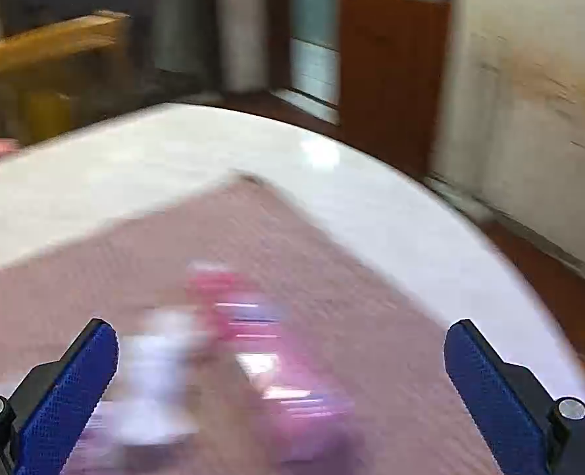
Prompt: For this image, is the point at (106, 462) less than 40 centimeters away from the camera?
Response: yes

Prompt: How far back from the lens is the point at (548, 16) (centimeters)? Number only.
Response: 110

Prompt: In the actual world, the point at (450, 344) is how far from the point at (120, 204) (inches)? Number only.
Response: 18

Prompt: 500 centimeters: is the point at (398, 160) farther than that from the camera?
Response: no

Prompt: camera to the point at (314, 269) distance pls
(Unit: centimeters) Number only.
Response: 38

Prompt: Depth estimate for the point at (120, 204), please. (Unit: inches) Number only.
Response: 19

